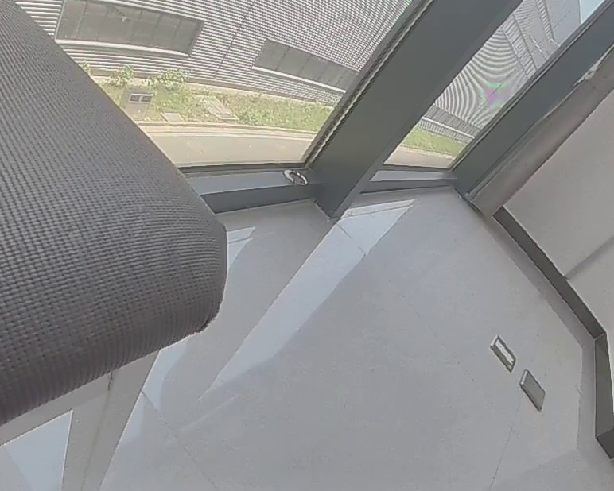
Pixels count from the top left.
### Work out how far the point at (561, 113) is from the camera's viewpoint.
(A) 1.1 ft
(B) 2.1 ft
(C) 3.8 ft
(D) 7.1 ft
(D)

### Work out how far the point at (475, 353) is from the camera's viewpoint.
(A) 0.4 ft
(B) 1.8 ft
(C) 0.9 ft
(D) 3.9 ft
(D)

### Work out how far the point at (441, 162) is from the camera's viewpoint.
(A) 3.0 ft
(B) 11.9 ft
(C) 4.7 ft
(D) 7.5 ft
(D)

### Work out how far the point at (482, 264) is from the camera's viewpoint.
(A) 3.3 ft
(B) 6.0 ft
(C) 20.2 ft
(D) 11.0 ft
(B)

